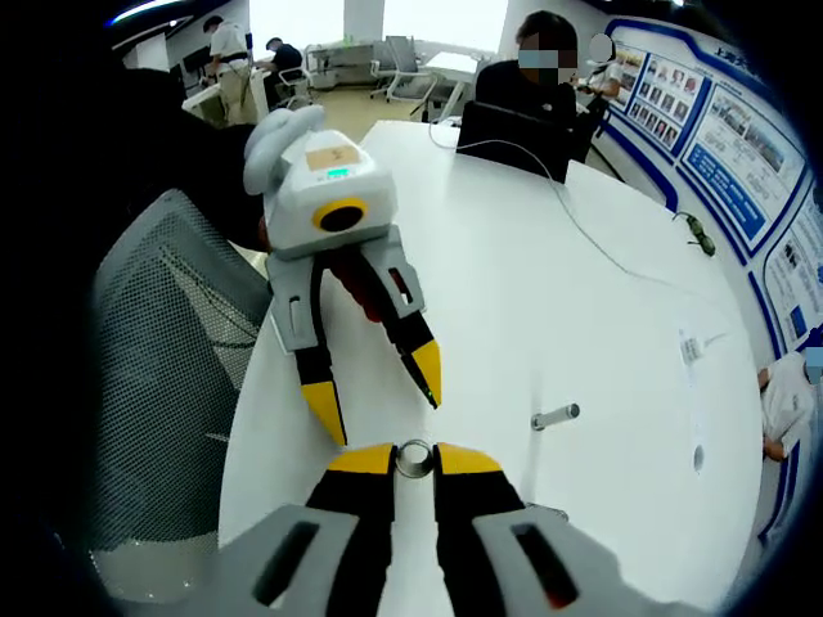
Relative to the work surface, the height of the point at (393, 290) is 0.082m.
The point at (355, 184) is 0.159m above the work surface.
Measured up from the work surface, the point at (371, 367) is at 0.000m.
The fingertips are 0.089m off the work surface.
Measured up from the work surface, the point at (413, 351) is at 0.064m.
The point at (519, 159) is 0.018m above the work surface.
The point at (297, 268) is 0.102m above the work surface.
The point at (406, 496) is 0.000m above the work surface.
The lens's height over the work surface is 0.228m.
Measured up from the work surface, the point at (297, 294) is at 0.094m.
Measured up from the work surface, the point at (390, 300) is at 0.078m.
